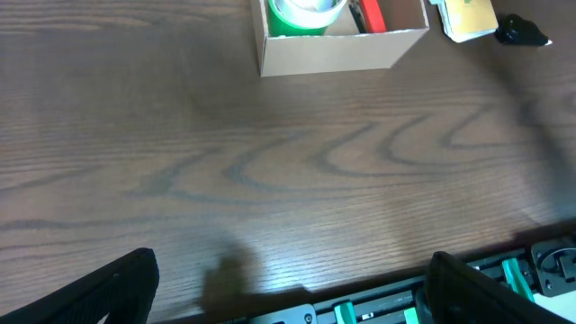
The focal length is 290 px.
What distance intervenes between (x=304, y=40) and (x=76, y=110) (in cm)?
29.0

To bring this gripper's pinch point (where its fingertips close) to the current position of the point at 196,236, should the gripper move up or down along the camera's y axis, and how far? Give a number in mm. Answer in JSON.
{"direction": "down", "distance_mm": 56}

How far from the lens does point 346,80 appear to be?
1.359ft

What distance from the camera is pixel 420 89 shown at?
42.9cm

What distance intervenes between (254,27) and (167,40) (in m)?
0.118

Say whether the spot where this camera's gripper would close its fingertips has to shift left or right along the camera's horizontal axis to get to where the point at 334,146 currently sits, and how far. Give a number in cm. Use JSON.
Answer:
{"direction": "right", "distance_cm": 6.0}

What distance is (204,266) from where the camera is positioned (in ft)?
1.141

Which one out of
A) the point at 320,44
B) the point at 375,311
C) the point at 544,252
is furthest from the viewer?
the point at 544,252

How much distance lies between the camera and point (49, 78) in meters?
0.358

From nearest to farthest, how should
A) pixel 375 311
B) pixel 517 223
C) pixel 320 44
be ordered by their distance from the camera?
pixel 320 44 < pixel 375 311 < pixel 517 223

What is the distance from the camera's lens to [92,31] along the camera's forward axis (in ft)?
1.229

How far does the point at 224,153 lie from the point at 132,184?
0.379ft

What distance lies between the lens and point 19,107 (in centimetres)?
34.8

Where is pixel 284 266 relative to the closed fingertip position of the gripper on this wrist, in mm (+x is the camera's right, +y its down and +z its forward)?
(-6, 95, 266)

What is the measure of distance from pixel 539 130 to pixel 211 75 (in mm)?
499

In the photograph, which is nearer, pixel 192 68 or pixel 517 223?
pixel 192 68

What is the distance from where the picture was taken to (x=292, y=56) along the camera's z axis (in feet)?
1.141

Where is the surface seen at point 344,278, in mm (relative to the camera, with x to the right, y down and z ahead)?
(68, 147, 368)

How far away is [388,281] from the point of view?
0.375 meters

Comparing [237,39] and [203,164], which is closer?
[203,164]

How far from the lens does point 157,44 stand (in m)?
0.384

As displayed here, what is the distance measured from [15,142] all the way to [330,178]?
1.256ft

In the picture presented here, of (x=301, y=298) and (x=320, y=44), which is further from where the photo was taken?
(x=301, y=298)

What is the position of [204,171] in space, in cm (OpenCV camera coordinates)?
(-10.8, 1.1, 36.6)

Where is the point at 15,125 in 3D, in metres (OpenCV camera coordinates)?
(-0.327, -0.044, 0.344)

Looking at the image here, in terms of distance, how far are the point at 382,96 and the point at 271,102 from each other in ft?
0.523

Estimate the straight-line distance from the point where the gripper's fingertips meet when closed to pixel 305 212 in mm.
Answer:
283
